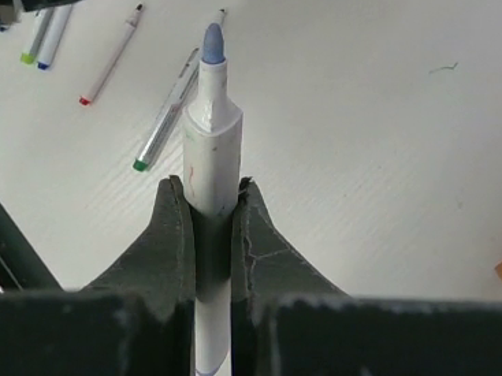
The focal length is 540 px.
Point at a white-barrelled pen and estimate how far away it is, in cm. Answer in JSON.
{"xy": [214, 119], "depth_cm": 10.7}
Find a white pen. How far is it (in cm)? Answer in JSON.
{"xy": [131, 21], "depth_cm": 39.9}
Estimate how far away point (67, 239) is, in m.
0.411
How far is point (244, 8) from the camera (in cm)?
37.4
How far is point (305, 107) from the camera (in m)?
0.356
